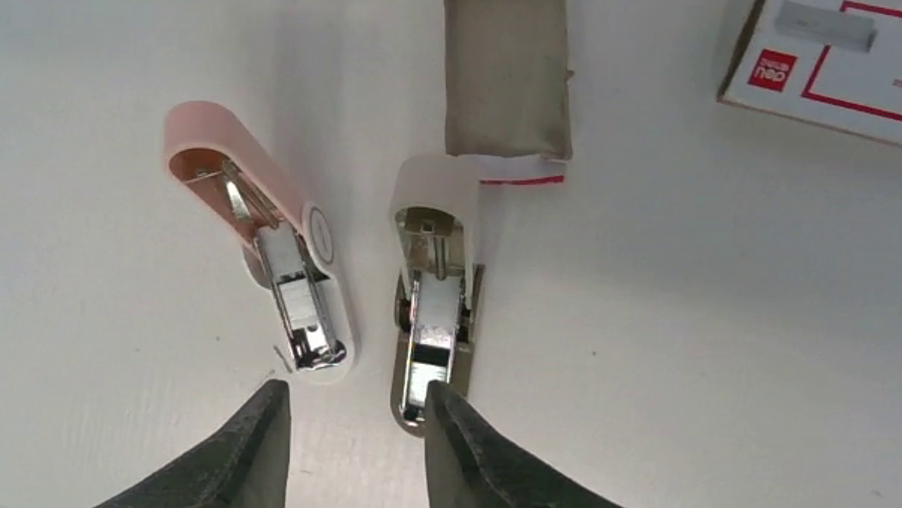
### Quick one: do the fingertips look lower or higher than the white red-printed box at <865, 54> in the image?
lower

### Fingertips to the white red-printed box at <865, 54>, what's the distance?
~17.1 cm

